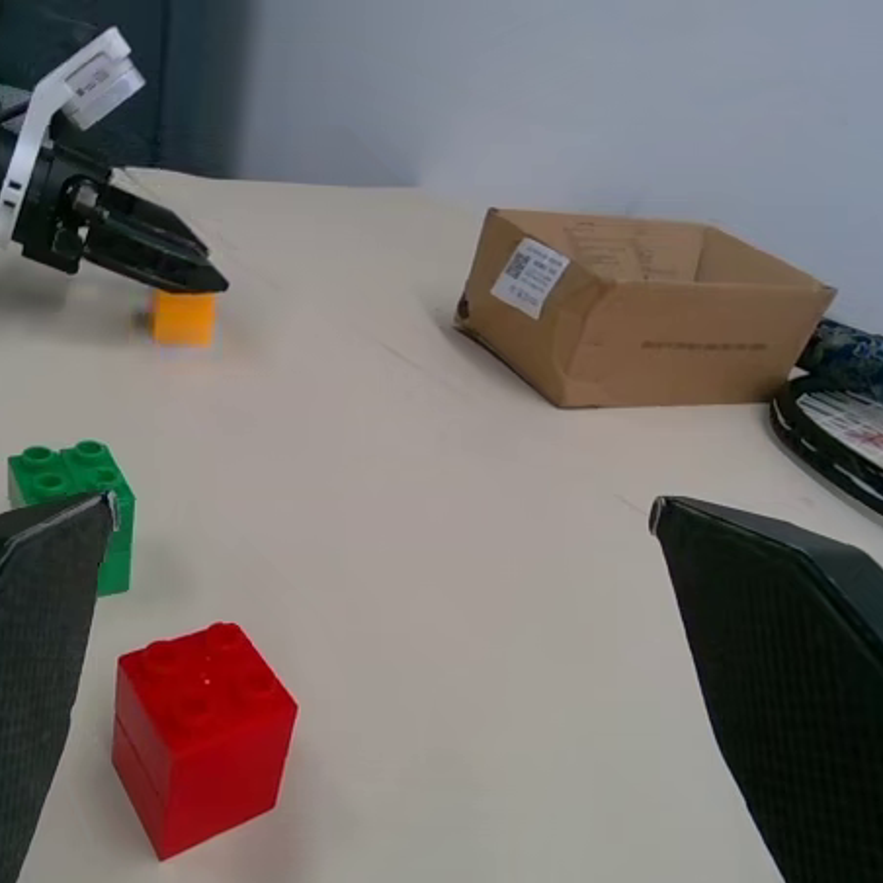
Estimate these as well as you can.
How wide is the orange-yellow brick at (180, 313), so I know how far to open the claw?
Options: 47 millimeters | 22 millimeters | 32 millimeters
32 millimeters
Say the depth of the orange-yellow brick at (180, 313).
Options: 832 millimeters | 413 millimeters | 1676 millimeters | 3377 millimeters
413 millimeters
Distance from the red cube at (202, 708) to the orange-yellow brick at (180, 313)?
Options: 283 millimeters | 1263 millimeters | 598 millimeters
283 millimeters
